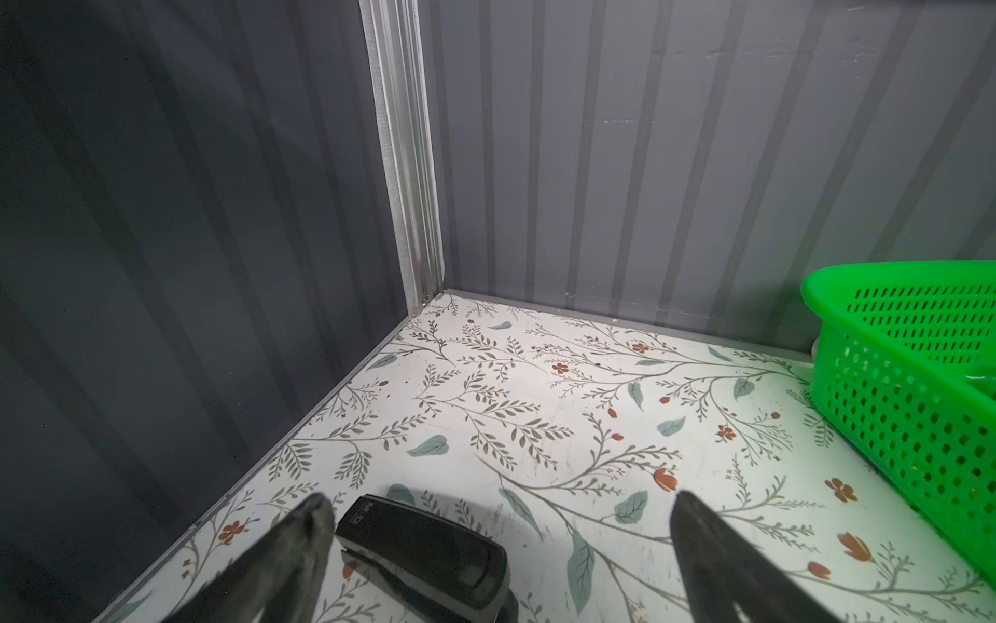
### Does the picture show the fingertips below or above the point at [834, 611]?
above

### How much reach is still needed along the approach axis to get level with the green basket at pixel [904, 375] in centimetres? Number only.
10.8

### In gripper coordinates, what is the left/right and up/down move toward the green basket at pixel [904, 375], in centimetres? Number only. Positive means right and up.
[+24.6, -3.9]

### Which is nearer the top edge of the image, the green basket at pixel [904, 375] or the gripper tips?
the green basket at pixel [904, 375]

